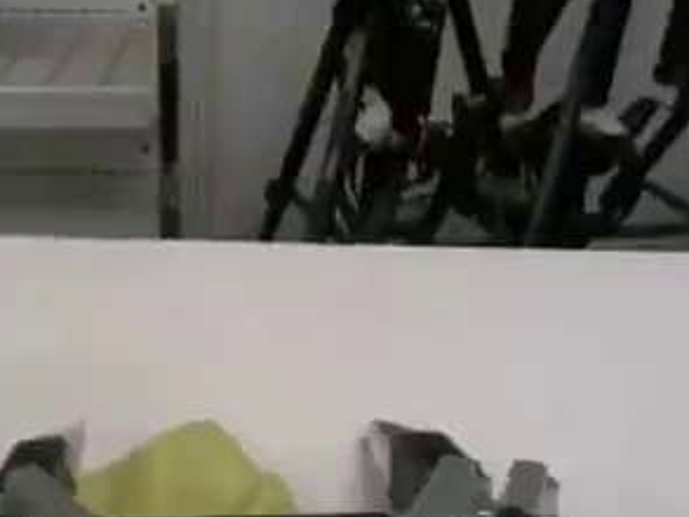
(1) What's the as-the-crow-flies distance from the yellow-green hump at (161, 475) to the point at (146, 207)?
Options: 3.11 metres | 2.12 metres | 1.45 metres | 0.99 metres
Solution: 0.99 metres
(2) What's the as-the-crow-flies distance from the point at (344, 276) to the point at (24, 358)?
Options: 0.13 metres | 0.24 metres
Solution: 0.13 metres
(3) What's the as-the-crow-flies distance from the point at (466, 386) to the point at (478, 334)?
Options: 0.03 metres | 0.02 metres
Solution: 0.03 metres
